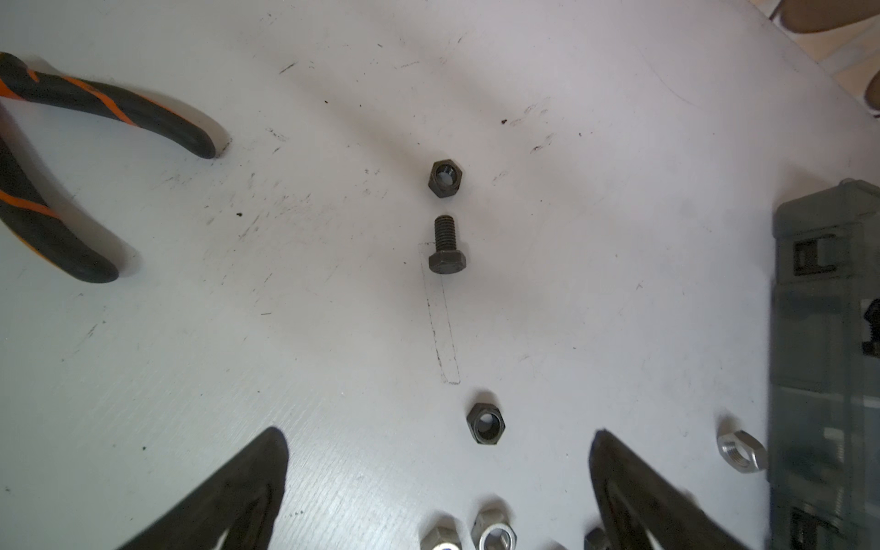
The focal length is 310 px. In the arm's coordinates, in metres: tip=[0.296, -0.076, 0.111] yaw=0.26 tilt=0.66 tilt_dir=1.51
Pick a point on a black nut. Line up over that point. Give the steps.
Black nut: pixel (484, 417)
Where the gripper would land: (397, 388)
Gap right in the image: about 0.055 m
Gap up in the image: about -0.019 m
Image right, in the arm's axes = (cos(yaw), sin(yaw)) = (cos(0.26), sin(0.26)) = (0.966, 0.257)
Image up, in the arm's axes = (-sin(yaw), cos(yaw)) = (-0.257, 0.966)
Move = gap right * image right + gap up * image up = 0.055 * (0.966, 0.257) + (-0.019) * (-0.257, 0.966) = (0.058, -0.004) m
New position = tip + move = (0.296, -0.076) + (0.058, -0.004) = (0.354, -0.080) m
Distance to move = sqrt(0.058^2 + (-0.004)^2) = 0.058 m
Lined up before moving (within 0.02 m)? 0.058 >= 0.02, so no
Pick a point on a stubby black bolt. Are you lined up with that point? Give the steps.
Stubby black bolt: pixel (447, 260)
Where the gripper would land: (397, 388)
Gap right in the image: about 0.027 m
Gap up in the image: about 0.073 m
Image right, in the arm's axes = (cos(yaw), sin(yaw)) = (cos(0.26), sin(0.26)) = (0.966, 0.257)
Image up, in the arm's axes = (-sin(yaw), cos(yaw)) = (-0.257, 0.966)
Move = gap right * image right + gap up * image up = 0.027 * (0.966, 0.257) + 0.073 * (-0.257, 0.966) = (0.007, 0.077) m
New position = tip + move = (0.296, -0.076) + (0.007, 0.077) = (0.303, 0.001) m
Distance to move = sqrt(0.007^2 + 0.077^2) = 0.077 m
Lined up (within 0.02 m)? 0.077 >= 0.02, so no
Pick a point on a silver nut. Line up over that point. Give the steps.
Silver nut: pixel (740, 449)
Where the gripper would land: (397, 388)
Gap right in the image: about 0.243 m
Gap up in the image: about -0.048 m
Image right, in the arm's axes = (cos(yaw), sin(yaw)) = (cos(0.26), sin(0.26)) = (0.966, 0.257)
Image up, in the arm's axes = (-sin(yaw), cos(yaw)) = (-0.257, 0.966)
Move = gap right * image right + gap up * image up = 0.243 * (0.966, 0.257) + (-0.048) * (-0.257, 0.966) = (0.247, 0.016) m
New position = tip + move = (0.296, -0.076) + (0.247, 0.016) = (0.543, -0.060) m
Distance to move = sqrt(0.247^2 + 0.016^2) = 0.248 m
Lined up before moving (within 0.02 m)? 0.248 >= 0.02, so no
